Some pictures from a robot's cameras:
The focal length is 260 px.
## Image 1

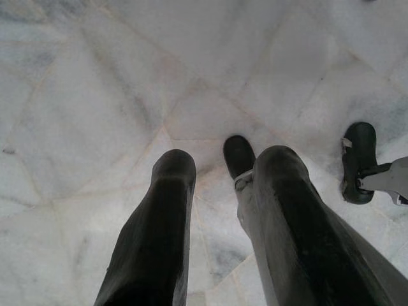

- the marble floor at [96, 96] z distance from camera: 61.5 centimetres
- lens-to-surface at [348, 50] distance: 57.6 centimetres
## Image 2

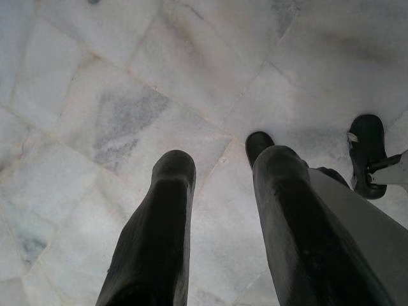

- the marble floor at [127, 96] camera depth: 63.1 centimetres
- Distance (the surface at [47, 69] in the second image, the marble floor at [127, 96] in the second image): 21.9 centimetres
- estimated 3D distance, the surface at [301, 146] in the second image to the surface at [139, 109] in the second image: 39.1 centimetres
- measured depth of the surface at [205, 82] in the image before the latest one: 59.7 centimetres
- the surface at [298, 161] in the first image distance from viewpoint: 9.9 centimetres
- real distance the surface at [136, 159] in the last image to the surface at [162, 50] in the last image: 27.1 centimetres
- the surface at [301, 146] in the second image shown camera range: 59.9 centimetres
